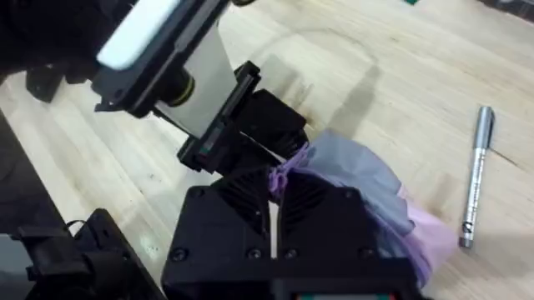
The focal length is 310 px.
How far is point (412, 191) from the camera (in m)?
0.32
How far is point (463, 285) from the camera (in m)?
0.28
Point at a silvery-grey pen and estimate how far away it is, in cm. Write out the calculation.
Position in the image: (476, 174)
Endpoints: (465, 247), (487, 106)
Size in the image = √((487 − 465)² + (247 − 106)²) = 143 px
Physical size ≈ 14.2 cm
Distance = focal length × physical size ÷ size in the image = 310 × 14.2 ÷ 143 = 30.8 cm
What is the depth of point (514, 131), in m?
0.30
